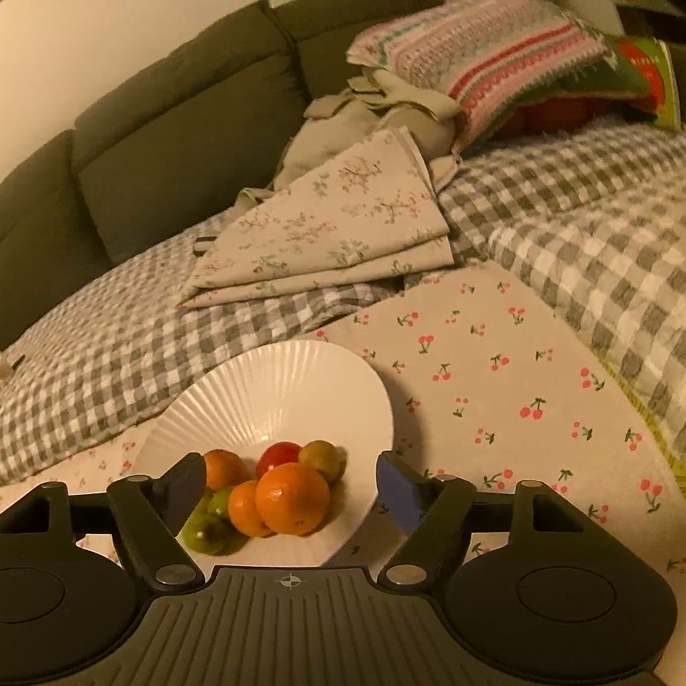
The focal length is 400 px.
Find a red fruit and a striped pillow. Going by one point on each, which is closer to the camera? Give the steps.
Red fruit: pixel (284, 451), depth ~ 25.5 cm
Striped pillow: pixel (483, 53), depth ~ 33.7 cm
Comparison: 25.5 < 33.7
Closer to the camera: red fruit
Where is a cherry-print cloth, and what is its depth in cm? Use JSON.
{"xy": [497, 396], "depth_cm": 23.0}
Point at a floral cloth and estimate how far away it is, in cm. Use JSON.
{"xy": [363, 218], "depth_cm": 41.7}
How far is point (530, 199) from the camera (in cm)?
33.6
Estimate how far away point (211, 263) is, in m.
0.472
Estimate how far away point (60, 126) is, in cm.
84.7
